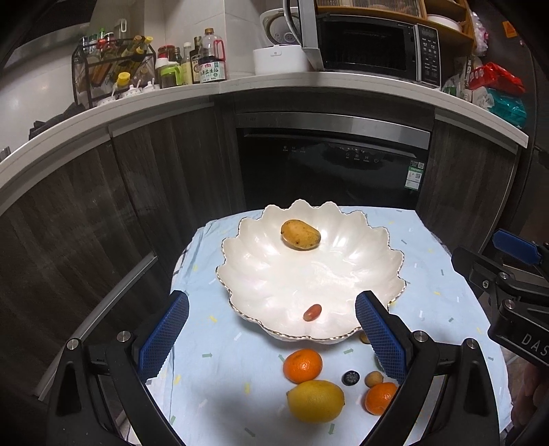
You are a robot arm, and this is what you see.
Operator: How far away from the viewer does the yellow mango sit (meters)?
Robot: It's roughly 0.374 m from the lens.
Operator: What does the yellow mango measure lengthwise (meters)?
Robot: It's about 0.076 m long.
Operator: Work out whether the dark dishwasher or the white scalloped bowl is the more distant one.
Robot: The dark dishwasher, by depth.
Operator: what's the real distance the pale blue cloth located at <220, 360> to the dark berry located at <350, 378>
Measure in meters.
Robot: I'd say 0.169 m.
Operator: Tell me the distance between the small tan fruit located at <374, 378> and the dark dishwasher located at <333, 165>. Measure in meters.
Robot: Approximately 0.532 m.
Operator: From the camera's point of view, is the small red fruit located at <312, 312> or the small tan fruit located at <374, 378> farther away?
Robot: The small red fruit, by depth.
